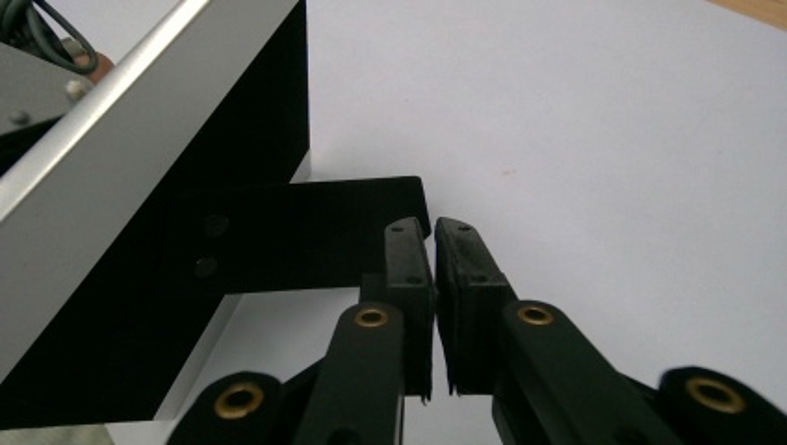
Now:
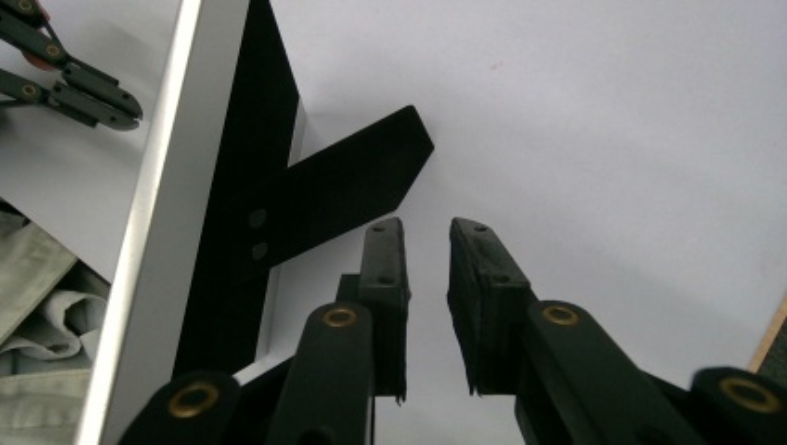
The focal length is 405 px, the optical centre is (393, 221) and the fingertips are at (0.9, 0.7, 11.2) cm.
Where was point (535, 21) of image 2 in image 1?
[553, 142]
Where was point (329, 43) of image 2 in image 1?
[353, 116]
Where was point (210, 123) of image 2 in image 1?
[201, 96]
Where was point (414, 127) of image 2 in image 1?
[416, 195]
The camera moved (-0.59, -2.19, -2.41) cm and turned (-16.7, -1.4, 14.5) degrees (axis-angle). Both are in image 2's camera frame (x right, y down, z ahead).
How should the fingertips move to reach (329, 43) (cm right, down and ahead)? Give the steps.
Match in image 1: (353, 116)
Lens distortion: small
Corrected for the turn = (353, 116) rotated by (16.7, 1.4, -14.5) degrees = (314, -8)
Shift in y = -8 - 43 = -51 px
Pixels from centre = -8 - 221 = -229 px
Depth = (focal length · move down - pixels from centre · move ahead) / shift = (405 · (-2.19) - (-229) · (-2.41)) / (-51) = (-886.95 - 551.89) / (-51) = -1438.84 / (-51) = 28.2 cm
Right of the camera = (x - centre x) · depth / focal length = (329 - 393) · 28.2 / 405 = -4.5 cm
Down from the camera = (y - centre y) · depth / focal length = (43 - 221) · 28.2 / 405 = -12.4 cm
Offset = (right, down, depth) - fingertips = (-4.5, -12.4, 28.2) - (0.9, 0.7, 11.2) = (-5.4, -13.1, 17.0) cm
If I closed now, would that point be between the fingertips? no
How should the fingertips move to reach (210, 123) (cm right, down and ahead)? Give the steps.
Match in image 1: (201, 96)
Lens distortion: small
Corrected for the turn = (201, 96) rotated by (16.7, 1.4, -14.5) degrees = (146, 15)
Shift in y = 15 - 123 = -108 px
Pixels from centre = 15 - 221 = -206 px
Depth = (focal length · move down - pixels from centre · move ahead) / shift = (405 · (-2.19) - (-206) · (-2.41)) / (-108) = (-886.95 - 496.46) / (-108) = -1383.41 / (-108) = 12.8 cm
Right of the camera = (x - centre x) · depth / focal length = (210 - 393) · 12.8 / 405 = -5.8 cm
Down from the camera = (y - centre y) · depth / focal length = (123 - 221) · 12.8 / 405 = -3.1 cm
Offset = (right, down, depth) - fingertips = (-5.8, -3.1, 12.8) - (0.9, 0.7, 11.2) = (-6.7, -3.8, 1.6) cm
If I closed now, would that point be between the fingertips? no
